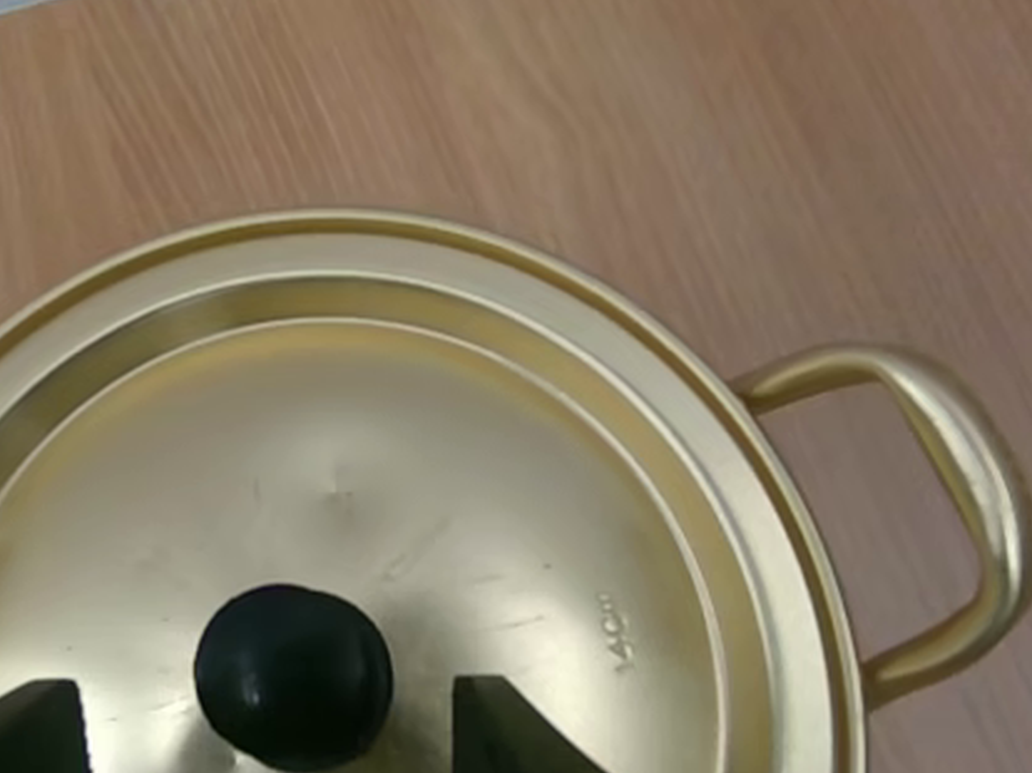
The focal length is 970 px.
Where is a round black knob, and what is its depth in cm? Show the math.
Pixel: (292, 659)
Edges: (204, 632), (382, 720)
Apparent size = sqrt((382 - 204)^2 + (720 - 632)^2) = 199 px
Actual size ≈ 2.7 cm
Distance from the camera = focal length * actual size / apparent size = 970 * 2.7 / 199 = 13.2 cm
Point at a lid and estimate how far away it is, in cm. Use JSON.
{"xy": [391, 416], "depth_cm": 16.9}
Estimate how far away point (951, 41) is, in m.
0.255
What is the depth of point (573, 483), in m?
0.163
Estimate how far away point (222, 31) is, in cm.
26.8
